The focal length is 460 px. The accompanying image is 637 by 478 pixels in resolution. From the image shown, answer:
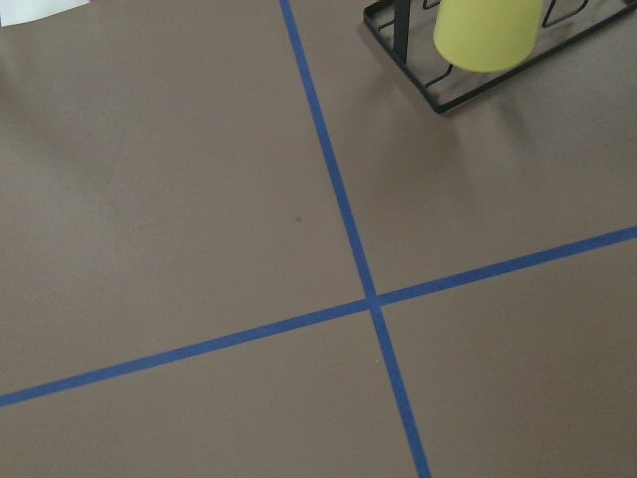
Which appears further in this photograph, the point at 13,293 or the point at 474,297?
the point at 13,293

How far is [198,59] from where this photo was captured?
0.475 metres

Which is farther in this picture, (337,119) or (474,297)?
(337,119)

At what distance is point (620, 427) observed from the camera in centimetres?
35.7

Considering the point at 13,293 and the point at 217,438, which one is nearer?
the point at 217,438

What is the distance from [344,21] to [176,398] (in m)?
0.392

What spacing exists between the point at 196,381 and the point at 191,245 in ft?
0.401

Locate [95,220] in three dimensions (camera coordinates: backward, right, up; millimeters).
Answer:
(-447, -216, 20)

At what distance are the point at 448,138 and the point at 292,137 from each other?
14.6 cm

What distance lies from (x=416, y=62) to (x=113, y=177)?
0.315 metres

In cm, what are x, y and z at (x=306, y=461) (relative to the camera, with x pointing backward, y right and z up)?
(-37.7, -1.0, -18.0)

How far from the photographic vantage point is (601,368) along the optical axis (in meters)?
0.368

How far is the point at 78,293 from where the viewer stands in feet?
1.417

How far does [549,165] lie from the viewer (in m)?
0.409

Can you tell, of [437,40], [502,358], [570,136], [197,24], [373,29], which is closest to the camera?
[437,40]

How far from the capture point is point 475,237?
0.402 metres

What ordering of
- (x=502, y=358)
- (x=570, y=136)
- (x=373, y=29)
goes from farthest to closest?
(x=373, y=29), (x=570, y=136), (x=502, y=358)

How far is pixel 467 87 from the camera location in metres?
0.429

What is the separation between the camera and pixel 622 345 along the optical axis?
1.214 ft

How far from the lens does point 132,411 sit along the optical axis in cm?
40.1

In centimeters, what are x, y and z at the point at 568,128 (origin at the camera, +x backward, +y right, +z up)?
(-41.5, 22.5, 10.1)

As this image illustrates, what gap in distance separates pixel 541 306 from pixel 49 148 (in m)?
0.492

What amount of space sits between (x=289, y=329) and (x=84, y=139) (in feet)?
0.937
